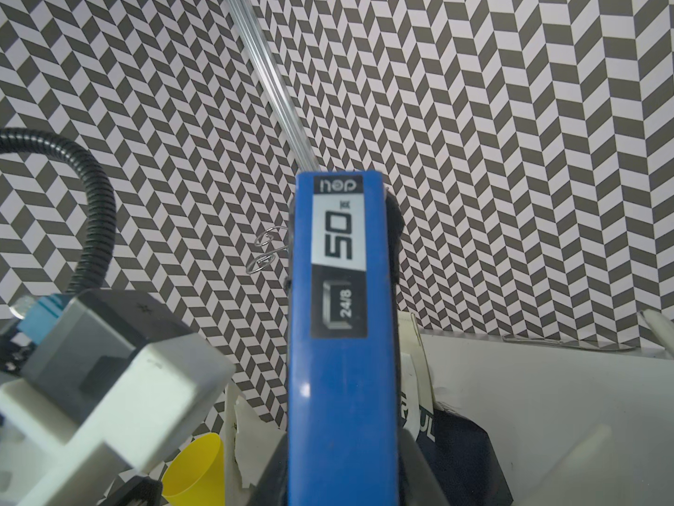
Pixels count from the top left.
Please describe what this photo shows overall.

A blue stapler stands out in the middle of the view, with a label on its top. Behind it are walls covered in a zigzag geometric pattern, and a white surface is on the right. Part of a boxy device and a ribbed cable show on the left.

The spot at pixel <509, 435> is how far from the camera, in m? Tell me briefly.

0.424 m or so.

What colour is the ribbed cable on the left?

Black

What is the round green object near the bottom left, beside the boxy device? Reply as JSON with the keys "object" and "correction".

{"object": "a round, cup-like item", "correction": "It is yellow, not green."}

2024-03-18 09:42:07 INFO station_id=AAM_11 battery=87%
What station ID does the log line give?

AAM_11

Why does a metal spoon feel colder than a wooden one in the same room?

Metal conducts heat away from your hand faster than wood does.

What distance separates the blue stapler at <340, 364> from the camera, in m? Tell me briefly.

I'd say 0.068 m.

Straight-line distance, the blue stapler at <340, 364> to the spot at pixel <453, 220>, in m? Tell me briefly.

0.522 m or so.

